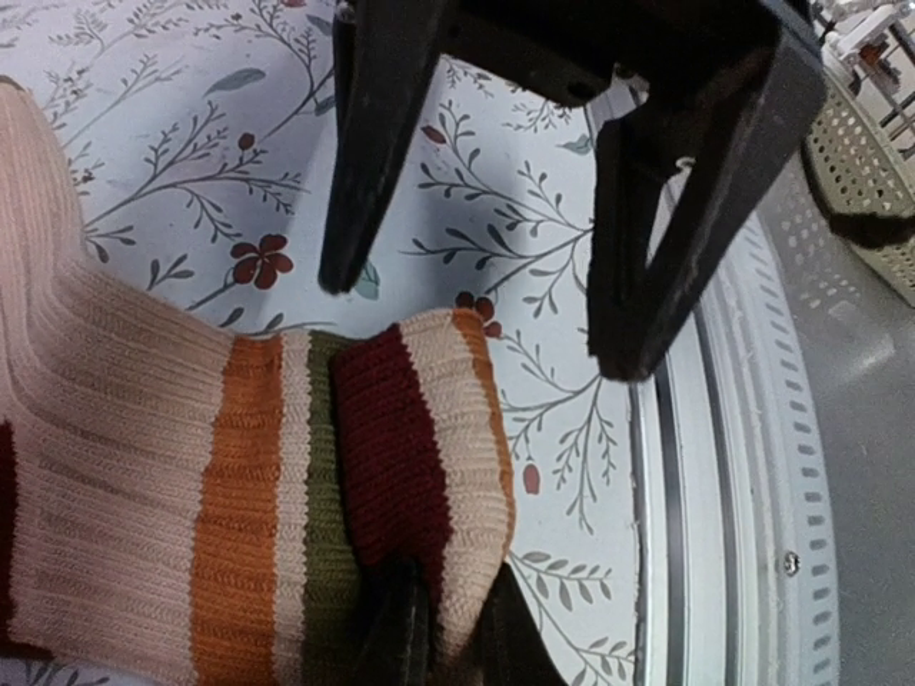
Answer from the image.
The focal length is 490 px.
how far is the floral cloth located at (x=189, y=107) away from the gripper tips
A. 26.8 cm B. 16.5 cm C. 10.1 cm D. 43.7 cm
B.
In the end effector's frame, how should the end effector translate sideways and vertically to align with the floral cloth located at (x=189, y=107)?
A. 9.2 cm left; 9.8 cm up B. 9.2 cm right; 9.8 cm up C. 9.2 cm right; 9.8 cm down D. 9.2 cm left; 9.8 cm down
A.
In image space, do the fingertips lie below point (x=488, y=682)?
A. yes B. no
B.
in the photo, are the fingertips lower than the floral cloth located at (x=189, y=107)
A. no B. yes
B.
